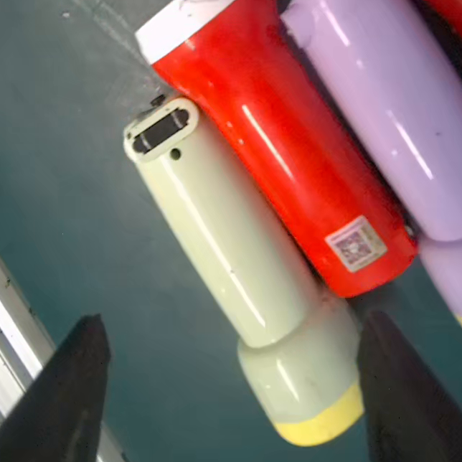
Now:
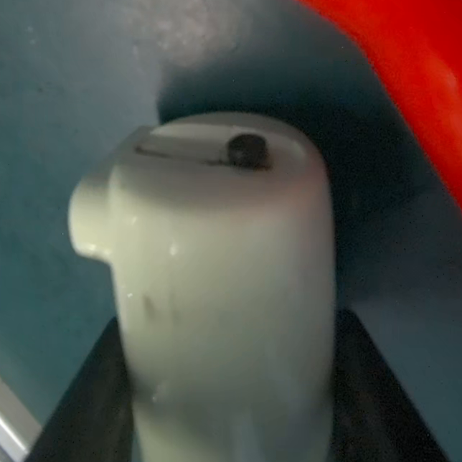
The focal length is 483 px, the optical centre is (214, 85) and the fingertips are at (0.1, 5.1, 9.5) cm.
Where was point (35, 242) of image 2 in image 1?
[73, 226]
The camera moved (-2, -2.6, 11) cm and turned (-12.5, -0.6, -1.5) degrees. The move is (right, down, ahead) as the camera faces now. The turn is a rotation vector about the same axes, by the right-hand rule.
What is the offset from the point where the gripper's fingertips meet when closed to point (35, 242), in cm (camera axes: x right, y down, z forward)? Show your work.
In image 1: (73, 226)
Lens distortion: small
Without the rotation = (73, 226) rotated by (12.5, 0.6, 1.5) degrees = (81, 113)
Shift in y = 113 − 242 = -129 px
Pixels from centre = 113 − 85 = 28 px
Depth = (focal length × move down − pixels from centre × move ahead) / shift = (483 × (-2.6) − 28 × 11) / (-129) = (-1255.8 − 308) / (-129) = -1563.8 / (-129) = 12.1 cm
Right of the camera ≈ -4.5 cm
Down from the camera ≈ 3.7 cm
From the fingertips = (right, down, depth) − fingertips = (-4.5, 3.7, 12.1) − (0.1, 5.1, 9.5) = (-4.6, -1.4, 2.6) cm
If I closed now, would that point be between the fingertips? no
